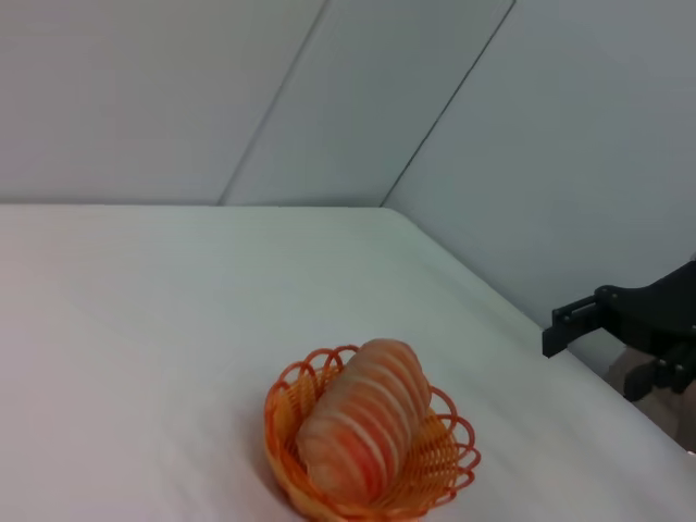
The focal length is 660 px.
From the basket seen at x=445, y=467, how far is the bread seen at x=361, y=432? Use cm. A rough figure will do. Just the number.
8
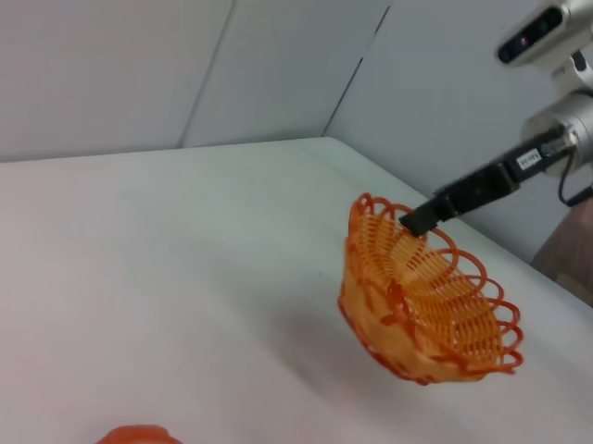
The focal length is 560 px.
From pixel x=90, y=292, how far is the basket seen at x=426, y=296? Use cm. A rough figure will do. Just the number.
24
